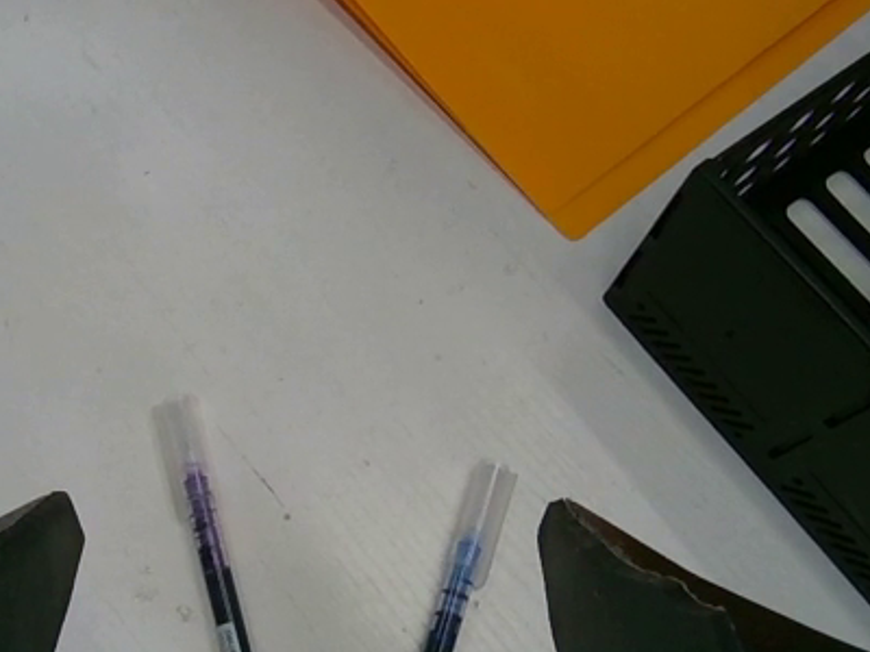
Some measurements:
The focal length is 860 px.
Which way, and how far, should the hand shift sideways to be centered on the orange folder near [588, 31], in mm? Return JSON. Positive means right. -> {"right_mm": 111}
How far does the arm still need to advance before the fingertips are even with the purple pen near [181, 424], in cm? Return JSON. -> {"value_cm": 11.6}
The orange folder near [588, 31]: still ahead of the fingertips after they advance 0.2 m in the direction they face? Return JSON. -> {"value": true}
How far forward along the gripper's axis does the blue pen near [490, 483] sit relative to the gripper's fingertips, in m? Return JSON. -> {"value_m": 0.098}
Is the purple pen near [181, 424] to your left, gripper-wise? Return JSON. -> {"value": true}
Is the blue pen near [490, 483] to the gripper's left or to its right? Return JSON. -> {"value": "right"}
